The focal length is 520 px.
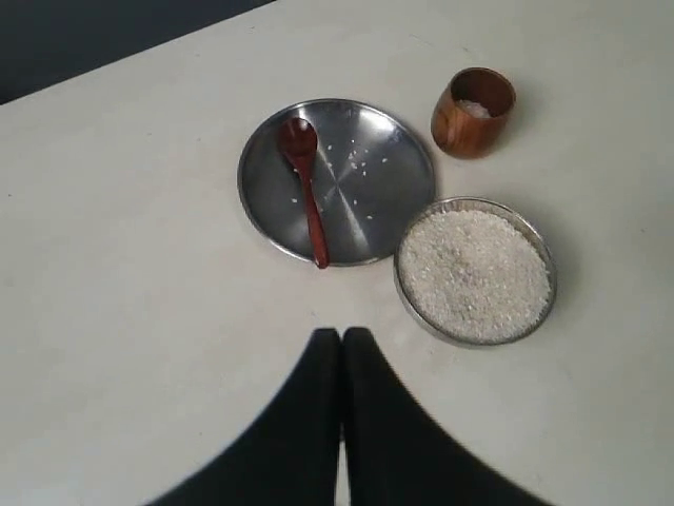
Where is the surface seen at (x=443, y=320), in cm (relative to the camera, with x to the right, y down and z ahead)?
(9.0, 7.5, 42.7)

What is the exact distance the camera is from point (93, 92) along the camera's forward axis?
0.586 m

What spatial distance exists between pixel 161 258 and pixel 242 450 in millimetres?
457

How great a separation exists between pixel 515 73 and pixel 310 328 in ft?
1.340

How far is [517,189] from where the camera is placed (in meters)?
0.563

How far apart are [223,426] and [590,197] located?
438 millimetres

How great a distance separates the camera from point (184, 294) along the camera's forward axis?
0.485 m

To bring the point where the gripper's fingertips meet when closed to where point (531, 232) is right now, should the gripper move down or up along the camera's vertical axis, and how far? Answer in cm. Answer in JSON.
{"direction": "up", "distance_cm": 2.9}

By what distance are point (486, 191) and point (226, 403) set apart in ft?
1.107

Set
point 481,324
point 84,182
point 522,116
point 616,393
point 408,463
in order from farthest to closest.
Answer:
point 522,116 > point 84,182 > point 616,393 > point 481,324 > point 408,463

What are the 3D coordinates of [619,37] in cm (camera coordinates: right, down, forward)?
(37.1, -25.0, 68.3)

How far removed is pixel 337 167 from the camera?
559 millimetres

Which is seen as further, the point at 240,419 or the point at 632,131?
the point at 632,131

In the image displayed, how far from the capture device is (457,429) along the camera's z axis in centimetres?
44.5

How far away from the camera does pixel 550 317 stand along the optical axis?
0.497 meters

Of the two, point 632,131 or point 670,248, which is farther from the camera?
point 632,131

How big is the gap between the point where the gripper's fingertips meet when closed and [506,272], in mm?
370

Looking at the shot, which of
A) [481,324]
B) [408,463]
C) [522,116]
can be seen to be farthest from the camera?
[522,116]

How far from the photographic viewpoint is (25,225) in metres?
0.507

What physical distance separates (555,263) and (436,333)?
0.179 meters

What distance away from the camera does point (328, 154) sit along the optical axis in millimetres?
564

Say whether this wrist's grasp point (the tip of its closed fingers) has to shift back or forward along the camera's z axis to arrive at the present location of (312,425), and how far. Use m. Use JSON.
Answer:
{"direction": "back", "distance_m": 0.043}

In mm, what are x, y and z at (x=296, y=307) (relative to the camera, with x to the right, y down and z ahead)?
(-36, 73, 486)

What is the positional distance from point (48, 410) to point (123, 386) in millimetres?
60

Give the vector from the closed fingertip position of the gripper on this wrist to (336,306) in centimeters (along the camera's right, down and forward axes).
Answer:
(0.0, 4.1, 36.9)

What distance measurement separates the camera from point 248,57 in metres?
0.626
